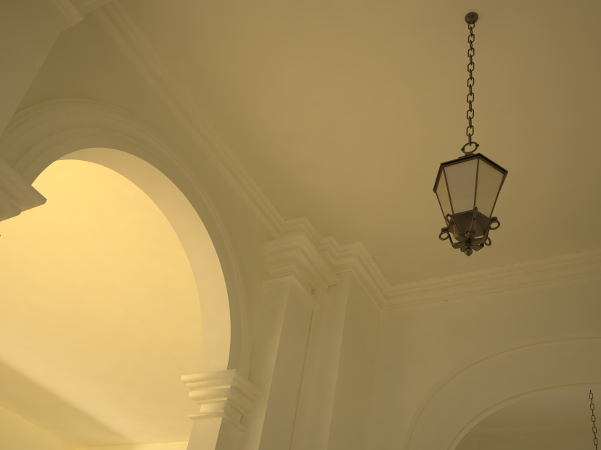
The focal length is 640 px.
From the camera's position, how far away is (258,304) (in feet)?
23.8

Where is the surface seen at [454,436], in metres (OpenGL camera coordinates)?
(2.06, -2.82, -8.27)

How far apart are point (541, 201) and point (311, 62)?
2.95m

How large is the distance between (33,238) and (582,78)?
731 cm

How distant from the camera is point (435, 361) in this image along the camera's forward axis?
7793mm

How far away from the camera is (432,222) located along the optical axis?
762 cm

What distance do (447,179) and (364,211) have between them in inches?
131

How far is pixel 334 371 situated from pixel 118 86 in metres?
3.77

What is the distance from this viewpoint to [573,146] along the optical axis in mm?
6526

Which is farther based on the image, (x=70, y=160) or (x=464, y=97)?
(x=70, y=160)

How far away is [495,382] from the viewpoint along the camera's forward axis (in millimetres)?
8019

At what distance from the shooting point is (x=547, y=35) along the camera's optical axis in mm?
5732

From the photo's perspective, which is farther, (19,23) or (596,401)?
(596,401)

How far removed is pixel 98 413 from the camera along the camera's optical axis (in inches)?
560

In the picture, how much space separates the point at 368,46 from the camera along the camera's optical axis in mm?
6034

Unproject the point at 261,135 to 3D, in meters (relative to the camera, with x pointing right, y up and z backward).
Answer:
(-0.42, 0.94, -6.99)

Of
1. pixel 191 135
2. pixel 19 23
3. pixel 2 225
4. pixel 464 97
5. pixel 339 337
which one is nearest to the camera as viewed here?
pixel 19 23

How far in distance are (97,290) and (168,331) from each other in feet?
4.69

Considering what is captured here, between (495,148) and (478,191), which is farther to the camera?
(495,148)

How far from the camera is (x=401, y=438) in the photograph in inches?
288

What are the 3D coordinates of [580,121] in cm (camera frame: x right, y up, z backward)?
(262, 95, -631)

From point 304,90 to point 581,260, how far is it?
3.85 metres

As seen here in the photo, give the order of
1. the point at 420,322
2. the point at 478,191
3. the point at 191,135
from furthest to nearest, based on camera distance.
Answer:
the point at 420,322
the point at 191,135
the point at 478,191
